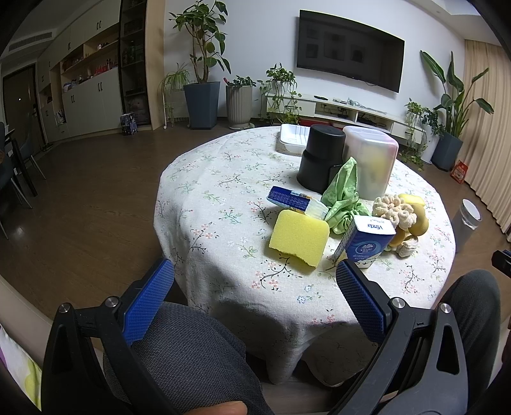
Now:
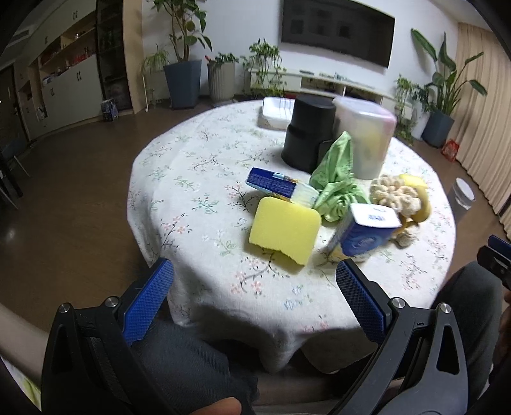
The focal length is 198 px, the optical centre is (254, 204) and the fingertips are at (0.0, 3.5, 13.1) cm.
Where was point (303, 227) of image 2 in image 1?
[315, 235]
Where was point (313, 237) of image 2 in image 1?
[323, 244]
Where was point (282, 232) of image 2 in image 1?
[296, 239]
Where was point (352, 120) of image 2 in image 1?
[359, 147]
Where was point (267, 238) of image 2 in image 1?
[284, 244]
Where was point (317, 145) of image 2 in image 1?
[329, 169]
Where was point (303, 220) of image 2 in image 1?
[315, 230]
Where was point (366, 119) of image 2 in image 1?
[371, 146]
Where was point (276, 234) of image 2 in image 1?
[291, 240]
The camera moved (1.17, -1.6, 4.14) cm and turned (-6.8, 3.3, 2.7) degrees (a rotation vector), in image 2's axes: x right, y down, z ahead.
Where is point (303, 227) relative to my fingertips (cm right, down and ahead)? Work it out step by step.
Same point in image 1: (315, 235)
Lens distortion: too large to triangulate
Estimated depth ≈ 19.5 cm
Right of the camera ≈ 5.0 cm
Down from the camera ≈ 2.3 cm
From the fingertips = (right, down, depth) - fingertips = (5.0, 2.3, 19.5) - (0.0, 3.5, 13.1) = (5.0, -1.2, 6.4) cm
If I closed now, would that point be between the fingertips? no
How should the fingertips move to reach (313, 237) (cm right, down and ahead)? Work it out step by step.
Same point in image 1: (323, 244)
Lens distortion: small
With the camera's turn undone = (323, 244) rotated by (6.8, -3.3, -2.7) degrees = (311, 217)
Shift in y = 217 - 237 = -20 px
Pixels from centre = 217 - 204 = 13 px
Depth = (focal length * move down - pixels from centre * move ahead) / shift = (198 * (-1.6) - 13 * 4.14) / (-20) = (-316.8 - 53.82) / (-20) = -370.62 / (-20) = 18.5 cm
Right of the camera ≈ 5.8 cm
Down from the camera ≈ 3.3 cm
From the fingertips = (right, down, depth) - fingertips = (5.8, 3.3, 18.5) - (0.0, 3.5, 13.1) = (5.8, -0.2, 5.4) cm
If I closed now, would that point be between the fingertips? no
